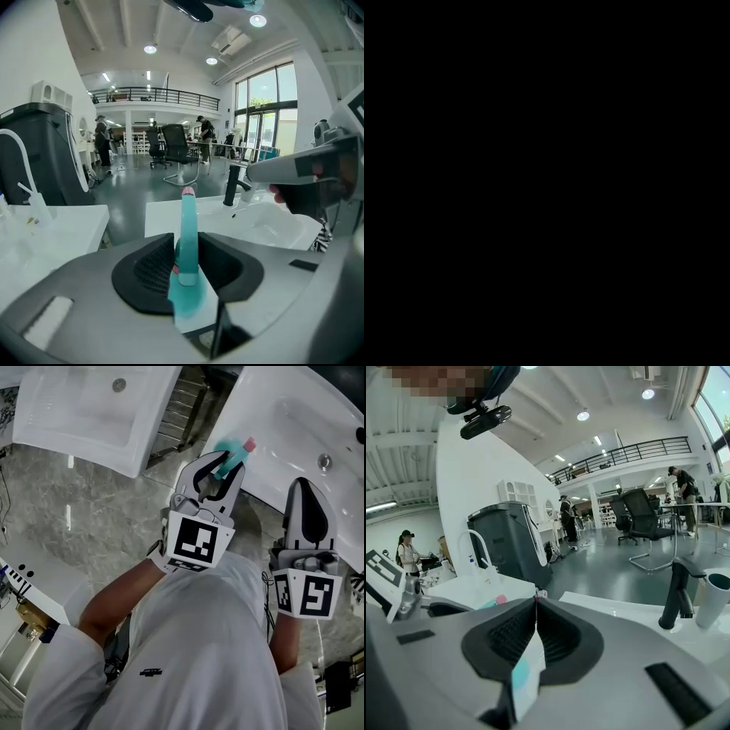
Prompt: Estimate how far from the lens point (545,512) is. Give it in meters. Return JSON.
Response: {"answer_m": 3.28}

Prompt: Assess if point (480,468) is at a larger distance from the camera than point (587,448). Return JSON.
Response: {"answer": false}

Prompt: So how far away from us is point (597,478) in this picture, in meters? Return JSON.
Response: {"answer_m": 4.52}

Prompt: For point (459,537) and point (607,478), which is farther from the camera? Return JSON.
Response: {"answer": "point (607,478)"}

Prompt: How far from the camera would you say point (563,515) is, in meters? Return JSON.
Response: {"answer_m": 3.33}

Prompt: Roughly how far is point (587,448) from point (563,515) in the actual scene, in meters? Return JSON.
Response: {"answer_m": 5.05}

